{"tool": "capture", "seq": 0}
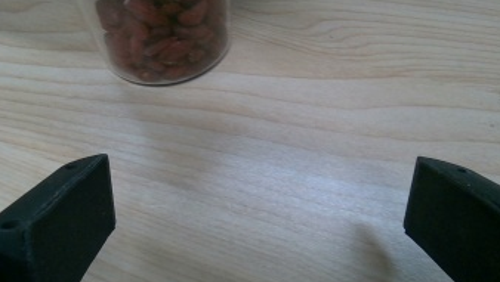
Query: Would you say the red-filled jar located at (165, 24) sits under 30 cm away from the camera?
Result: Yes
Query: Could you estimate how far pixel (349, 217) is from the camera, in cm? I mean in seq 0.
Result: 11.2 cm
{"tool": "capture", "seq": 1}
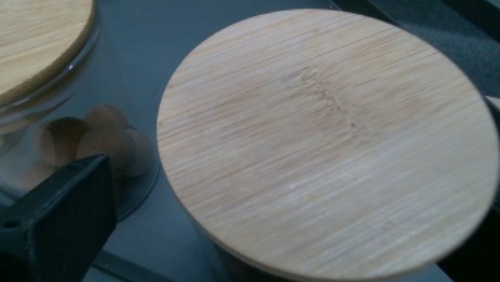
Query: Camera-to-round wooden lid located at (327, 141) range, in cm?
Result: 6.4 cm
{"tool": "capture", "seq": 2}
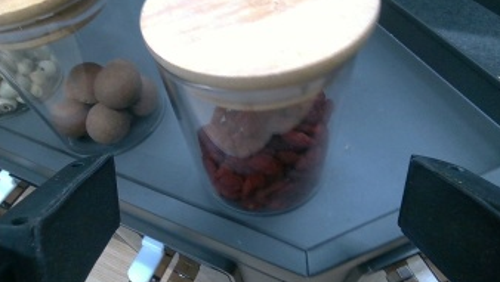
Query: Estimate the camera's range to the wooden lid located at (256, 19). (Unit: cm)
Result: 8.6 cm
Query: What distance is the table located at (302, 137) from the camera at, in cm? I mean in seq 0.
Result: 12.9 cm
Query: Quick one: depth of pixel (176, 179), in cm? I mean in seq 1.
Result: 5.9 cm
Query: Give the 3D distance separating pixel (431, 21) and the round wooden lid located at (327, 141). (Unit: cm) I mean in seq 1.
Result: 160.1 cm
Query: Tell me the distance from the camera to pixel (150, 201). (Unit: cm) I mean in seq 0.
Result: 11.5 cm
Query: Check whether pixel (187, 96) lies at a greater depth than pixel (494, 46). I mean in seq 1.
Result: No
